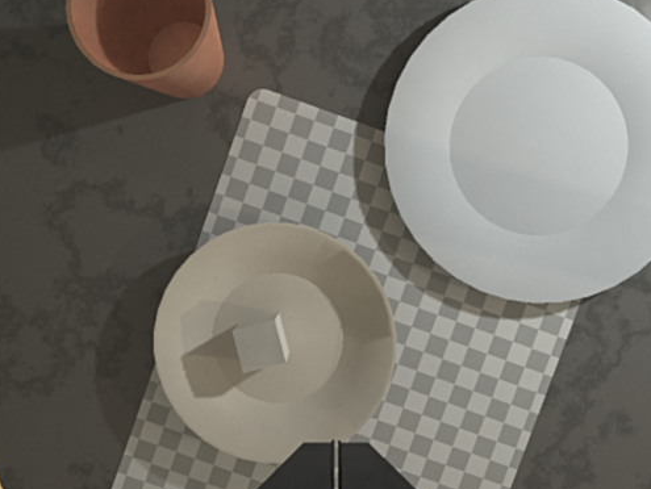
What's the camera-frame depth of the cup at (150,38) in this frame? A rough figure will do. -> 40 centimetres
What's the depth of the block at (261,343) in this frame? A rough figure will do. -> 38 centimetres
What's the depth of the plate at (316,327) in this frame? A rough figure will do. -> 41 centimetres
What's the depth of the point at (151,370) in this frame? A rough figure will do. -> 42 centimetres
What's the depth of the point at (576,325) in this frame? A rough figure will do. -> 41 centimetres
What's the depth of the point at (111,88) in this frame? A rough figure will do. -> 41 centimetres
